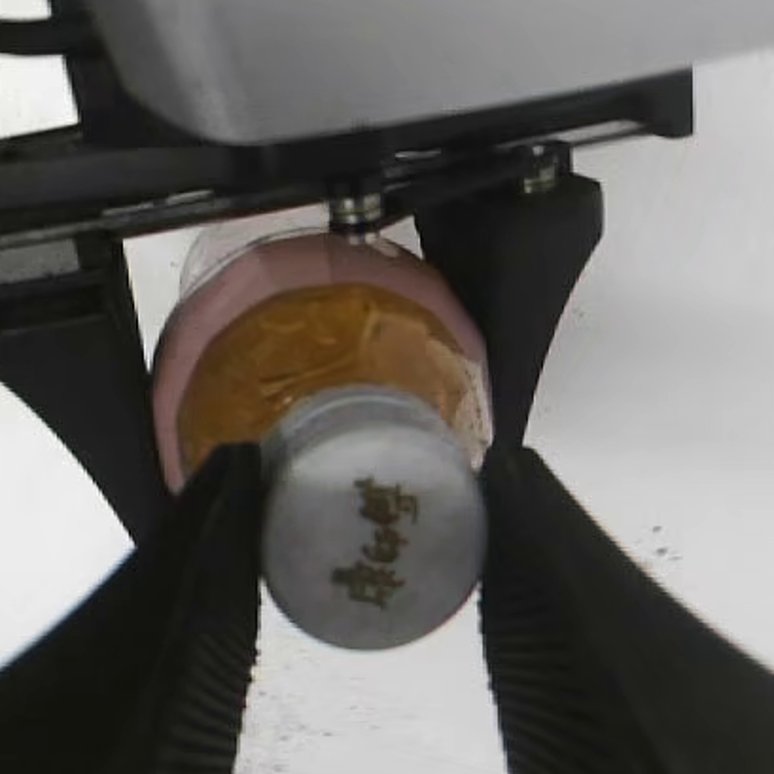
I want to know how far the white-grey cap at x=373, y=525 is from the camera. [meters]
About 0.110 m.

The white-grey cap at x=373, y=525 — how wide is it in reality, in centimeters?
About 2.6 cm.

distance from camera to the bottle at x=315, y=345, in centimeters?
About 14.3 cm.

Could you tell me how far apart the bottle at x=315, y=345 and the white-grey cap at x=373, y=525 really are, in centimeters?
About 4.0 cm.

